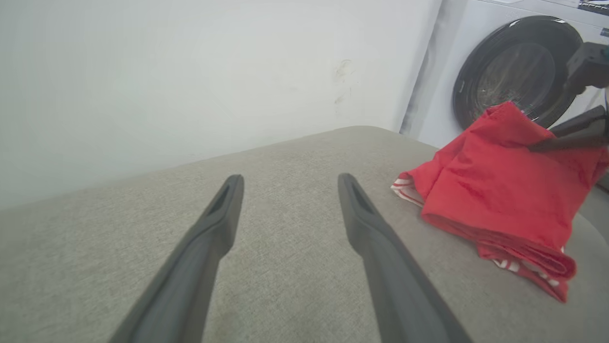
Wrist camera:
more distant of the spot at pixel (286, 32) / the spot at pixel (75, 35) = The spot at pixel (286, 32)
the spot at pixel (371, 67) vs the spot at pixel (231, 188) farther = The spot at pixel (371, 67)
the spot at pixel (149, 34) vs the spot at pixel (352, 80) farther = The spot at pixel (352, 80)
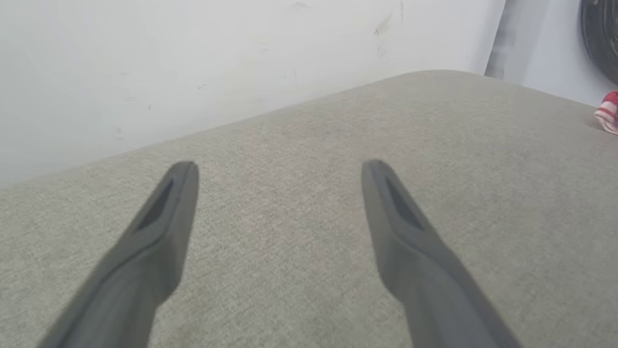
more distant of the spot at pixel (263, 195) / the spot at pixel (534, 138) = The spot at pixel (534, 138)
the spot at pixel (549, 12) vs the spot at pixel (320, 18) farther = The spot at pixel (549, 12)
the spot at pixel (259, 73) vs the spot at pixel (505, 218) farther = The spot at pixel (259, 73)
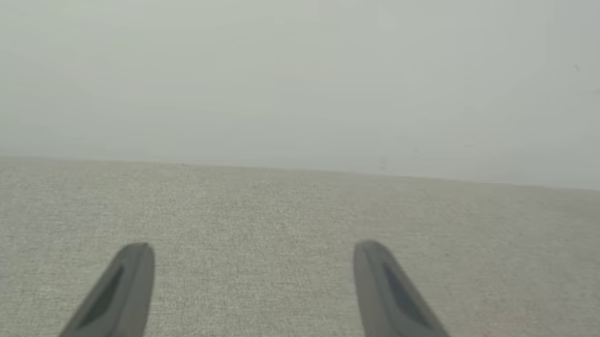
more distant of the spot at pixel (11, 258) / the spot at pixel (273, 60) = The spot at pixel (273, 60)
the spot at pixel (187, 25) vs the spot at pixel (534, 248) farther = The spot at pixel (187, 25)
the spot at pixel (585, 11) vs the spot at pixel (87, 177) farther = The spot at pixel (585, 11)
